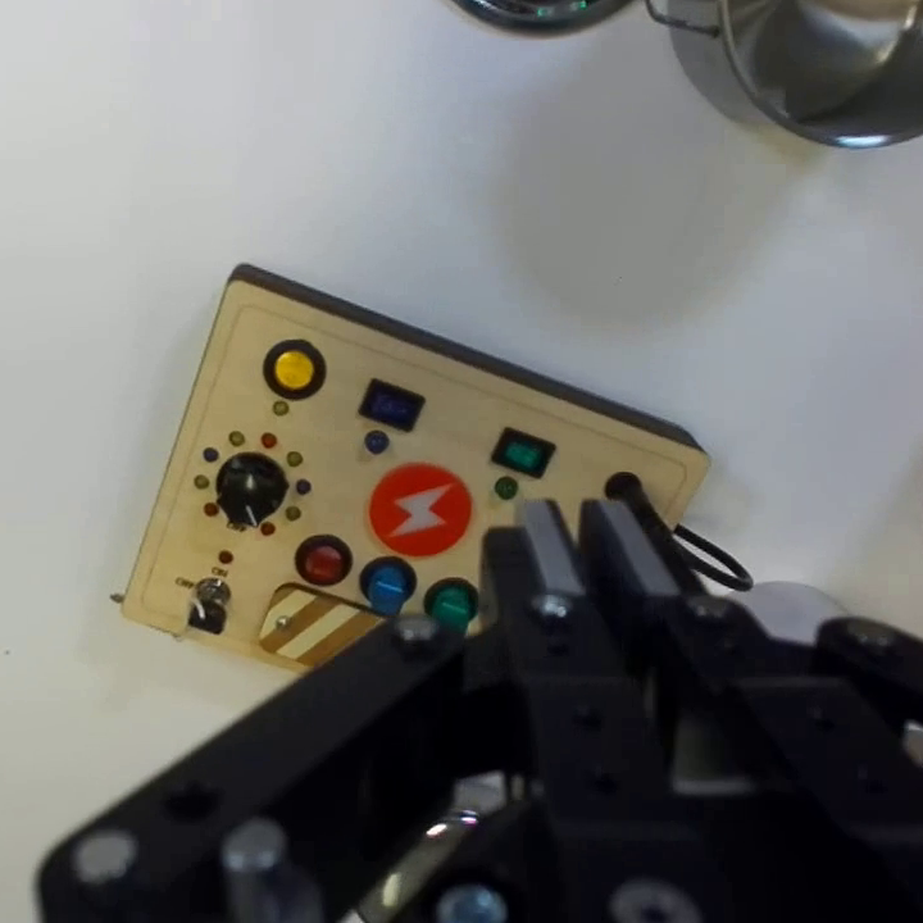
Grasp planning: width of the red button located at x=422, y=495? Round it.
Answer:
I'd put it at 4 cm.
